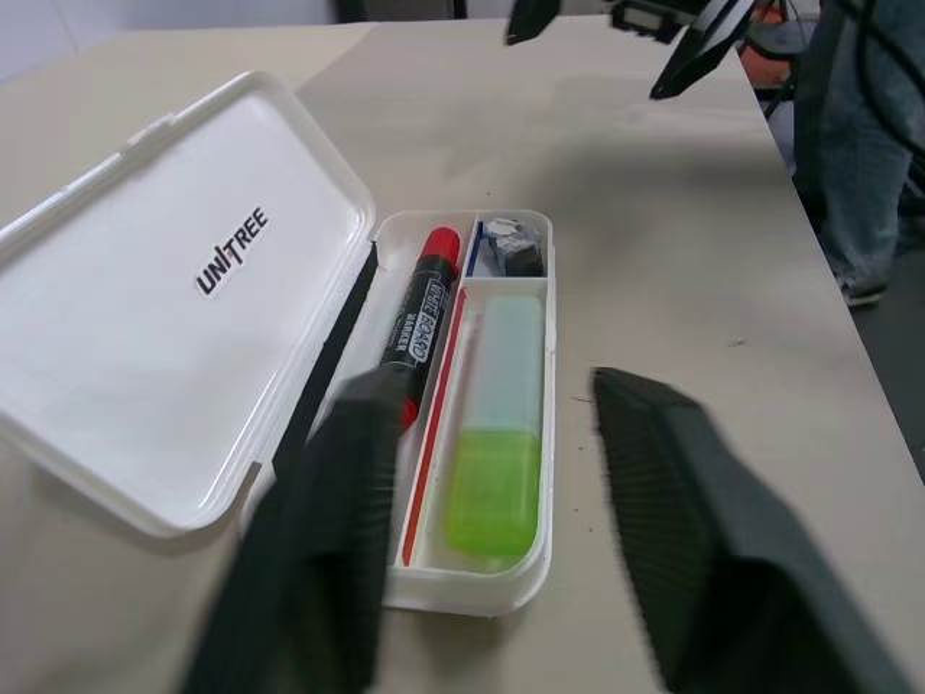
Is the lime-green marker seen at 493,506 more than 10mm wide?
yes
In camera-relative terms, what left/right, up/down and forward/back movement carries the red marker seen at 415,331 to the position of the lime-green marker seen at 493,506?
right by 26mm, down by 50mm, back by 59mm
